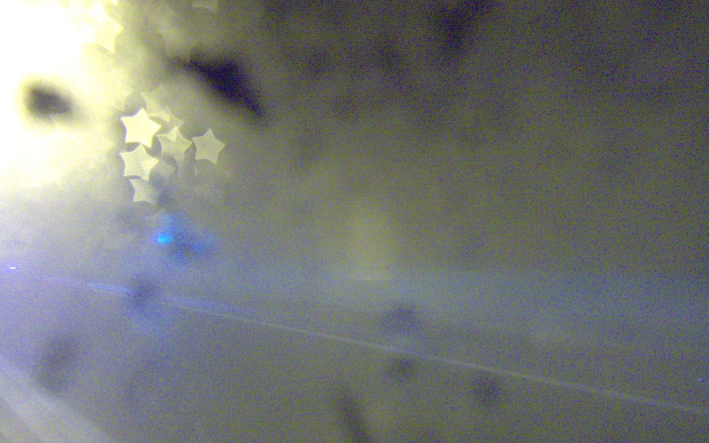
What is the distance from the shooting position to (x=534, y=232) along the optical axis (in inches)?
239

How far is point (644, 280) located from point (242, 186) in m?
8.08

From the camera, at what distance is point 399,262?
290 inches

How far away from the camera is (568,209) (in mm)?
5845

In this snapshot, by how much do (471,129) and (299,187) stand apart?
155 inches

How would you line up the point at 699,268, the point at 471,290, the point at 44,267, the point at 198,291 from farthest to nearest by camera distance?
the point at 44,267
the point at 198,291
the point at 471,290
the point at 699,268

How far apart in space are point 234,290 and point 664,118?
8523mm

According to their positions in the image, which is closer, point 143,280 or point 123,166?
point 143,280

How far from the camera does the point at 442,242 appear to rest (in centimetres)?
694

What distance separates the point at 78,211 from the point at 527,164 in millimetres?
18266

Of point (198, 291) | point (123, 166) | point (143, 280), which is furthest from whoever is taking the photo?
point (123, 166)

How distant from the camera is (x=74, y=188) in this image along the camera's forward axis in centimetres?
1730

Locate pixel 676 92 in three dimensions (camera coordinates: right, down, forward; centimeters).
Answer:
(371, -145, 512)

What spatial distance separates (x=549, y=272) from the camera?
589 cm

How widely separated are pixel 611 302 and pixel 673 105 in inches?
92.9

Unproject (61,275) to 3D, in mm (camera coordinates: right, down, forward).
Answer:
(-10810, 1950, 15090)

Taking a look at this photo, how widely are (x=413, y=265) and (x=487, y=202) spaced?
1576 millimetres

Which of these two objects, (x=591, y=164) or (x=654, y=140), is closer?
(x=654, y=140)

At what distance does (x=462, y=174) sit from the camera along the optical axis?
6758 millimetres

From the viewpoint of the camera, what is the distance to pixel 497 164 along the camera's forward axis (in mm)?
6419

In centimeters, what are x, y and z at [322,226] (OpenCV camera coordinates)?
(-67, 10, 866)

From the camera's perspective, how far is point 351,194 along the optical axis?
323 inches

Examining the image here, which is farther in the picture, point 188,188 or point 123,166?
point 123,166
